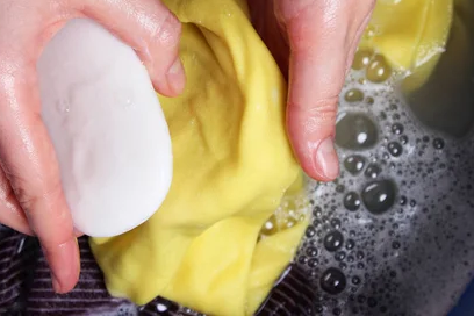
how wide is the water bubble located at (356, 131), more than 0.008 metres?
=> yep
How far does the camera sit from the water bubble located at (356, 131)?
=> 463 millimetres
